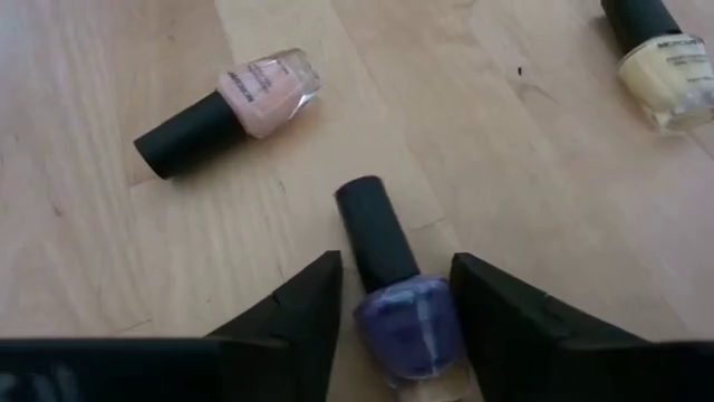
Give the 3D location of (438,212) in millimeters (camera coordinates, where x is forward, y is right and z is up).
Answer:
(96, 21, -3)

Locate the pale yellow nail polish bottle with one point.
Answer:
[671, 77]

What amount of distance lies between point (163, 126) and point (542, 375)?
0.347 ft

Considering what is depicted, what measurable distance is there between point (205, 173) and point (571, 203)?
0.104 meters

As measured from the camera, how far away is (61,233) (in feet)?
0.317

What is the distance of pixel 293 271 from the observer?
9.2 cm

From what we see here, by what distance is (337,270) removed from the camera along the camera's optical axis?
93 millimetres

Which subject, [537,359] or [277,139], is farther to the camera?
[277,139]

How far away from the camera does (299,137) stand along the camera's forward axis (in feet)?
0.350

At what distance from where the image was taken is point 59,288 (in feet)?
0.304

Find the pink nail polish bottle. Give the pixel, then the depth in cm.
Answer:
(264,93), 10.0 cm

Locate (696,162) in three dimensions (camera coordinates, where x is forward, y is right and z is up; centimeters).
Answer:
(10.5, 9.9, 1.2)

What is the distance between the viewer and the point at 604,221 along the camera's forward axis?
0.324 ft

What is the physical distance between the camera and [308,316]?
0.068 m

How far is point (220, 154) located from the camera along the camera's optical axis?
4.17 inches

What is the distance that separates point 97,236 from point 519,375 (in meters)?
0.108

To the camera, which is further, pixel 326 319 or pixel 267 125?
pixel 267 125

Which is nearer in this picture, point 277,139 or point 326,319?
point 326,319

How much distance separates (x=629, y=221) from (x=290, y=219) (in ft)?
0.304
